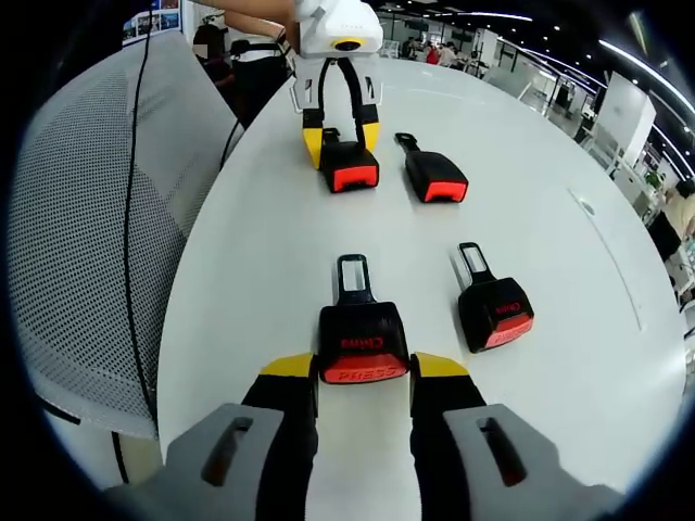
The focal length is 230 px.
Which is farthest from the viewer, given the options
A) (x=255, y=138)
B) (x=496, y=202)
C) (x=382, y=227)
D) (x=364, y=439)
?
(x=255, y=138)

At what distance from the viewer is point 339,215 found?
218 millimetres

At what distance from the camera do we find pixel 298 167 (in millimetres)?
267

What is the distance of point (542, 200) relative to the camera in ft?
0.887

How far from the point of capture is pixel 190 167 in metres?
0.232

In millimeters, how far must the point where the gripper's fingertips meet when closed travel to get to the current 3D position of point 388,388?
28

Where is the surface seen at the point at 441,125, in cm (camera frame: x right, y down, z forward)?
(17.2, -27.0, 38.6)

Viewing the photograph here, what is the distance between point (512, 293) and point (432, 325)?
0.218 feet

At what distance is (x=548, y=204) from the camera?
0.875 ft

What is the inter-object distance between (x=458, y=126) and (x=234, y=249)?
47.4cm

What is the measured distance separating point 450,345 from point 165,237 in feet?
0.961

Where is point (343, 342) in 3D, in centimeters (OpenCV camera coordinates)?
(-0.7, 4.7, 12.4)

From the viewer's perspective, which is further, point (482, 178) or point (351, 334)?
point (482, 178)

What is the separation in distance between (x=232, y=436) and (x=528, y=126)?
36.01 inches

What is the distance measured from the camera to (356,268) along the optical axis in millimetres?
178

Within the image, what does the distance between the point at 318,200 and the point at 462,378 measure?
0.669 feet

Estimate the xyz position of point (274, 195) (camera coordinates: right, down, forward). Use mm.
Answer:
(-89, -68, 233)

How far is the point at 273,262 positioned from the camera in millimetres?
184

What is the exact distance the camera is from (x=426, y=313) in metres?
0.163

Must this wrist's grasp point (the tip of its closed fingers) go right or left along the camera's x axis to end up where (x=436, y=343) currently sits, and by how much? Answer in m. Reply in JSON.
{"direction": "right", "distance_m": 0.053}

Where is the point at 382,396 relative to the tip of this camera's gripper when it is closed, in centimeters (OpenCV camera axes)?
(1.3, 2.6, 0.2)

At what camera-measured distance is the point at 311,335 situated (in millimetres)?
150

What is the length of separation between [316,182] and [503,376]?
0.860 ft

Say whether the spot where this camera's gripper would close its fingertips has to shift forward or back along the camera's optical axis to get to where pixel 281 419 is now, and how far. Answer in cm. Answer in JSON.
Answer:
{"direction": "back", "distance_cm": 6.9}

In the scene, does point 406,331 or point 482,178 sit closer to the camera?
point 406,331

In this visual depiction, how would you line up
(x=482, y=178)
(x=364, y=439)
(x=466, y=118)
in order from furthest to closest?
1. (x=466, y=118)
2. (x=482, y=178)
3. (x=364, y=439)

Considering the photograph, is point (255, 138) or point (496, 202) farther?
point (255, 138)
